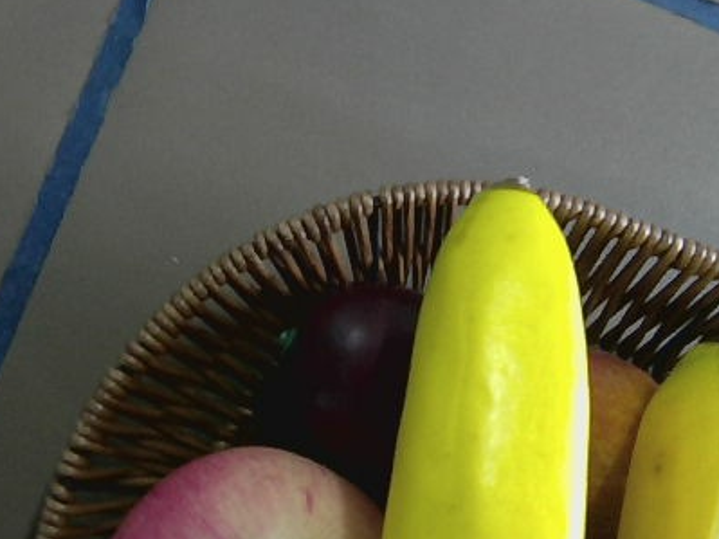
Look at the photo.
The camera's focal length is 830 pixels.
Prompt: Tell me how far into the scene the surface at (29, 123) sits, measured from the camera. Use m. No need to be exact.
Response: 0.26 metres.

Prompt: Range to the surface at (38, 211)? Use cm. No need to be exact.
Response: Maybe 26 centimetres.

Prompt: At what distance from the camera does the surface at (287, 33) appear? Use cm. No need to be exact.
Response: 27 centimetres.

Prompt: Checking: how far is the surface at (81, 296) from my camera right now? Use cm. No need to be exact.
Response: About 26 centimetres from the camera.

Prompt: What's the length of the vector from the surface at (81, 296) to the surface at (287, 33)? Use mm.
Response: approx 107 millimetres

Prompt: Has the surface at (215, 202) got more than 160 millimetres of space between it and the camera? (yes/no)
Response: Yes

